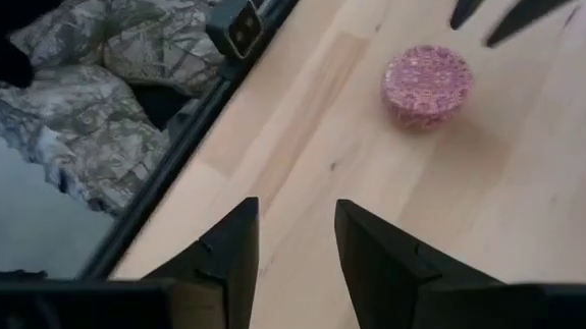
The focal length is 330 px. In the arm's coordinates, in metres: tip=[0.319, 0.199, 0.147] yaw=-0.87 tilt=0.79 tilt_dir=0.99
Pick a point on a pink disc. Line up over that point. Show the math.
Pink disc: pixel (428, 77)
Going straight down, the gripper lands at: (339, 260)
Error right in the picture ≈ 0.080 m
Error up in the picture ≈ 0.134 m
Picture right, in the arm's axes = (cos(yaw), sin(yaw)) = (cos(-0.87), sin(-0.87)) = (0.645, -0.764)
Picture up, in the arm's axes = (-sin(yaw), cos(yaw)) = (0.764, 0.645)
Move = error right * picture right + error up * picture up = 0.080 * (0.645, -0.764) + 0.134 * (0.764, 0.645) = (0.154, 0.025) m
New position = tip + move = (0.319, 0.199) + (0.154, 0.025) = (0.473, 0.224) m
Distance to move = sqrt(0.154^2 + 0.025^2) = 0.156 m
Lined up already (within 0.02 m)? 0.156 >= 0.02, so no
